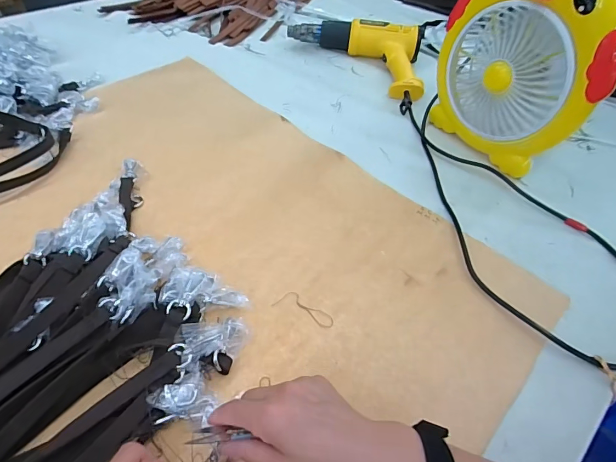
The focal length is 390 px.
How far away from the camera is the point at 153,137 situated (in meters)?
0.615

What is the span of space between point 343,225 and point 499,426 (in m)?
0.277

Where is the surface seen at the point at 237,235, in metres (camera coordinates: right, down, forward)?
(-0.092, 0.006, 0.506)

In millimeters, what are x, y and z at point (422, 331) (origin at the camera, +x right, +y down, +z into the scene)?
(125, 109, 426)

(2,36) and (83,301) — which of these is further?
(2,36)

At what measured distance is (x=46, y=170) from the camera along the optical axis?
0.553 meters

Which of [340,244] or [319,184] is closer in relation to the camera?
[340,244]

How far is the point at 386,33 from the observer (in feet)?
2.584

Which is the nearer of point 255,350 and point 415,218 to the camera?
point 255,350

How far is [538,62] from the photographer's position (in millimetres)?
510

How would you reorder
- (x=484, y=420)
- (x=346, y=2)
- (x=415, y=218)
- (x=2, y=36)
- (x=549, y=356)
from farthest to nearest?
(x=346, y=2)
(x=2, y=36)
(x=415, y=218)
(x=549, y=356)
(x=484, y=420)

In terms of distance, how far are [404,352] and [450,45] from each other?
0.471 metres

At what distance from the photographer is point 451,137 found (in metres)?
0.665

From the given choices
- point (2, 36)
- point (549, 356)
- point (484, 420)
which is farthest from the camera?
point (2, 36)

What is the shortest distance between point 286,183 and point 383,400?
320mm

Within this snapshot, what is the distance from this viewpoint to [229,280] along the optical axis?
1.493 ft

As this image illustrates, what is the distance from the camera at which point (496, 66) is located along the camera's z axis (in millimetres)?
540

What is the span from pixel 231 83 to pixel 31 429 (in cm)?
62.4

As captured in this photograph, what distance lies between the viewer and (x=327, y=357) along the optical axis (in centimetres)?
40.5

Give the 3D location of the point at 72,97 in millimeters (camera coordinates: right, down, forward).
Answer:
(-394, -224, 646)

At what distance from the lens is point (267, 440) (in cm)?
27.8

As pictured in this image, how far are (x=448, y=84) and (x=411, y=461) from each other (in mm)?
551

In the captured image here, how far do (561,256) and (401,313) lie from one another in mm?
247
